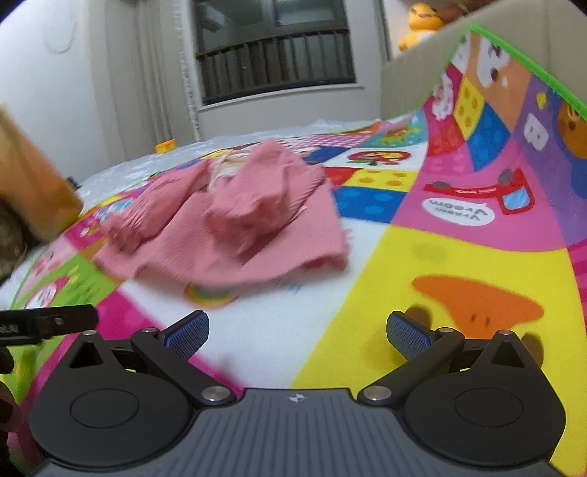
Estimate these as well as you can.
Can you tell me which is farther away, the point at (218, 81) or the point at (445, 154)?
the point at (218, 81)
What's the distance to the point at (280, 39) from the camera position?
73.5 inches
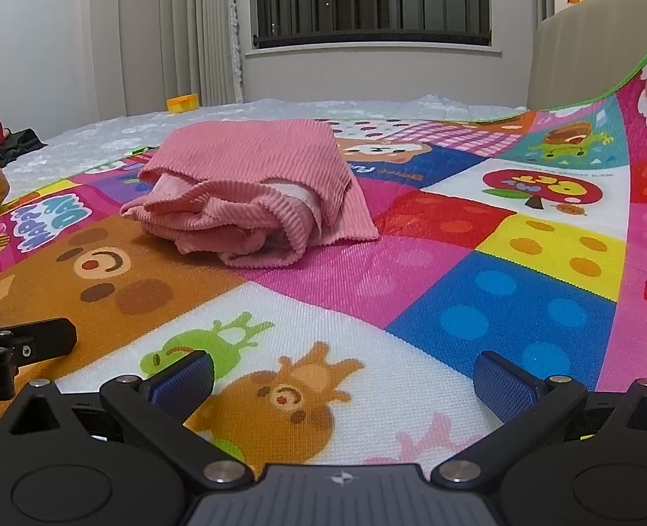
Can you tell me which is farther away, the point at (449, 317) or the point at (137, 126)?
the point at (137, 126)
What's the distance to the point at (187, 62) from the camera position?
83.2 inches
